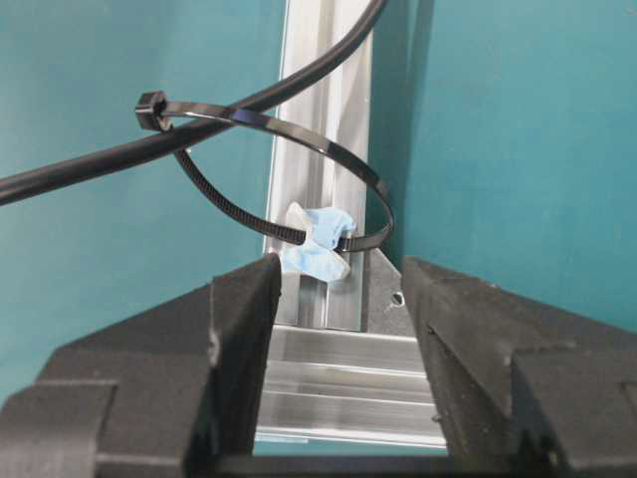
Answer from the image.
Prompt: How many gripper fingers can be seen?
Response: Two gripper fingers can be seen.

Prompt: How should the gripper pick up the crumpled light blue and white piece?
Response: Pinch it gently and avoid snagging the black loop that crosses it.

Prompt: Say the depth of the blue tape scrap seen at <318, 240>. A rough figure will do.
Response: ~7 inches

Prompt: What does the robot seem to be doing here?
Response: Reaching for a crumpled scrap

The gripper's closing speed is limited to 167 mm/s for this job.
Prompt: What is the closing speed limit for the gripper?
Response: The closing speed limit is 167 mm/s.

